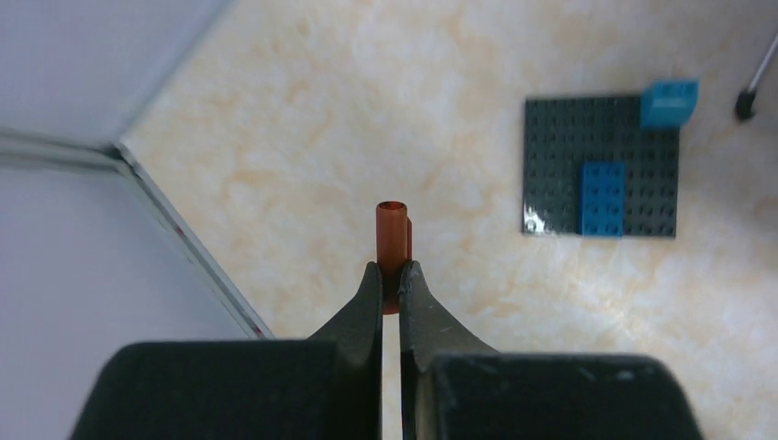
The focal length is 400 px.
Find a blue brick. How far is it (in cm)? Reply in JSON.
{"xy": [604, 179], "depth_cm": 33.2}
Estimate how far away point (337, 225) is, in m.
0.43
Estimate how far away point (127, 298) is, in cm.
40.3
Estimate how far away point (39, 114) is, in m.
0.43
